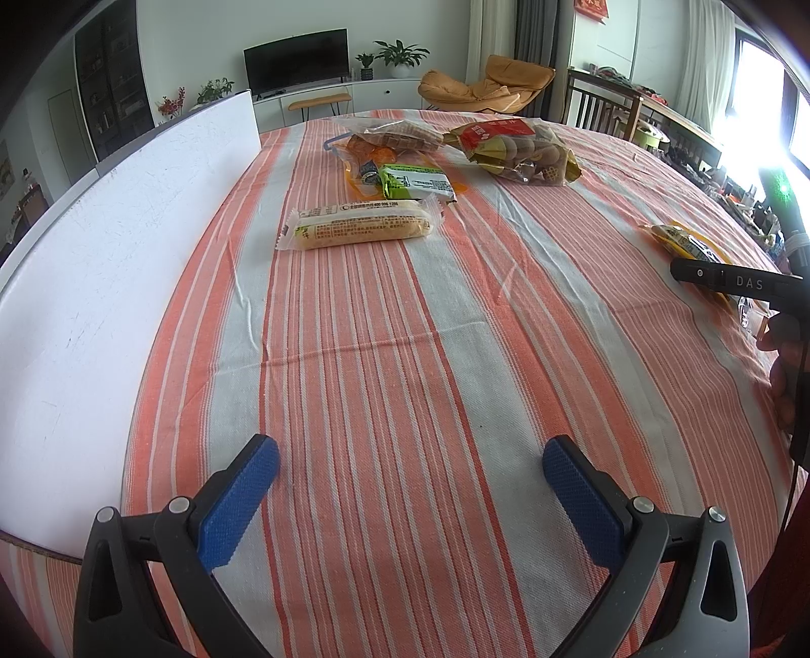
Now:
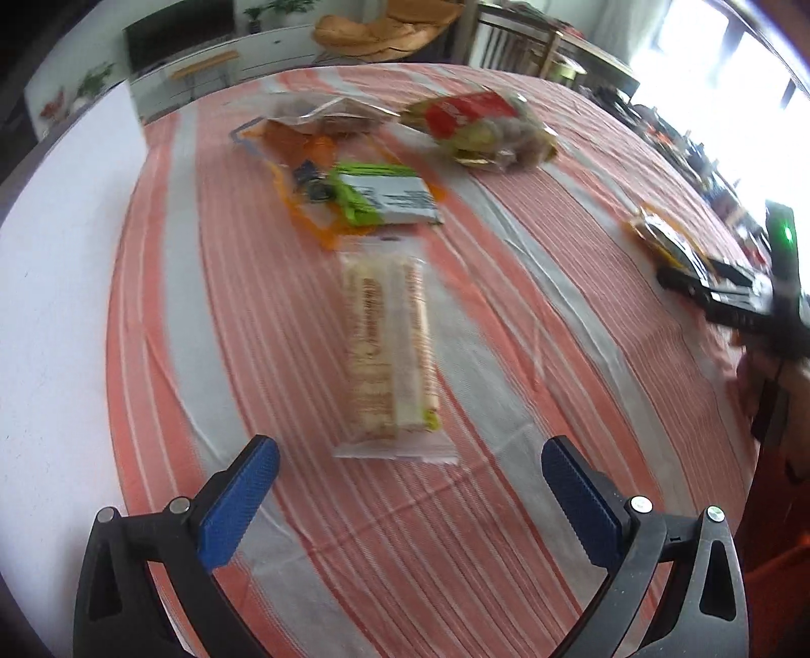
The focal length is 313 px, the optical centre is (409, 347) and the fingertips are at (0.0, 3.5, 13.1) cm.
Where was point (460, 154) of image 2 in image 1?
[478, 158]
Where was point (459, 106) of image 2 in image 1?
[486, 127]
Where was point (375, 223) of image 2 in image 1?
[401, 194]
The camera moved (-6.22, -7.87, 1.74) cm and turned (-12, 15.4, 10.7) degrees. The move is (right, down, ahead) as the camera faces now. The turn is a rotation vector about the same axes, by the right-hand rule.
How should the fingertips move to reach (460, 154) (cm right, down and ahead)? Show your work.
Same point in image 1: (478, 158)
Lens distortion: large, but it has little effect on this depth
With the camera's turn undone = (478, 158) rotated by (12, -15.4, -10.7) degrees = (349, 53)
Disparity in x = 349 - 460 = -111 px
Pixels from centre = 349 - 409 = -60 px
Depth = (focal length * move right - pixels from centre * move ahead) / disparity = (313 * (-6.22) - (-60) * 1.74) / (-111) = (-1946.86 - (-104.4)) / (-111) = -1842.46 / (-111) = 16.6 cm
Right of the camera ≈ 3.2 cm
Down from the camera ≈ -12.1 cm
Offset = (right, down, depth) - fingertips = (3.2, -12.1, 16.6) - (0.0, 3.5, 13.1) = (3.2, -15.6, 3.5) cm
Would closing now pinch that exact spot? no
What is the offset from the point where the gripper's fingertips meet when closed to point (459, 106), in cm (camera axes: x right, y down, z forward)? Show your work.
Same point in image 1: (486, 127)
Lens distortion: large, but it has little effect on this depth
With the camera's turn undone = (486, 127) rotated by (12, -15.4, -10.7) degrees = (351, 10)
Disparity in x = 351 - 459 = -108 px
Pixels from centre = 351 - 409 = -58 px
Depth = (focal length * move right - pixels from centre * move ahead) / disparity = (313 * (-6.22) - (-58) * 1.74) / (-108) = (-1946.86 - (-100.92)) / (-108) = -1845.94 / (-108) = 17.1 cm
Right of the camera ≈ 3.6 cm
Down from the camera ≈ -17.2 cm
Offset = (right, down, depth) - fingertips = (3.6, -17.2, 17.1) - (0.0, 3.5, 13.1) = (3.6, -20.7, 4.0) cm
Would closing now pinch that exact spot? no
